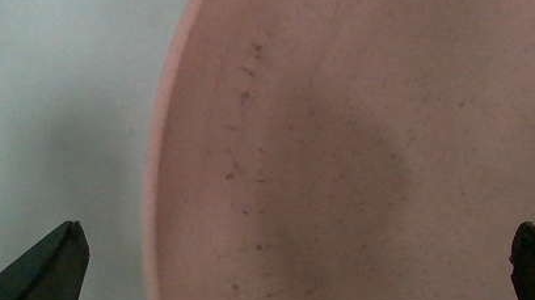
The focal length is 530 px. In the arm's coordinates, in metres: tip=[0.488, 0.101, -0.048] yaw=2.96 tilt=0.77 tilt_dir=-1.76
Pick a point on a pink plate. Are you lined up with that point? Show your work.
Pink plate: pixel (415, 66)
Going straight down, the gripper lands at: (278, 229)
Gap right in the image ≈ 0.035 m
Gap up in the image ≈ 0.042 m
Image right, in the arm's axes = (cos(yaw), sin(yaw)) = (cos(2.96), sin(2.96)) = (-0.984, 0.181)
Image up, in the arm's axes = (-sin(yaw), cos(yaw)) = (-0.181, -0.984)
Move = gap right × image right + gap up × image up = 0.035 × (-0.984, 0.181) + 0.042 × (-0.181, -0.984) = (-0.042, -0.035) m
Goal = tip + move = (0.488, 0.101) + (-0.042, -0.035) = (0.446, 0.066) m
Length of the move = √((-0.042)² + (-0.035)²) = 0.055 m
Lined up (within 0.02 m)? 0.055 ≥ 0.02, so no
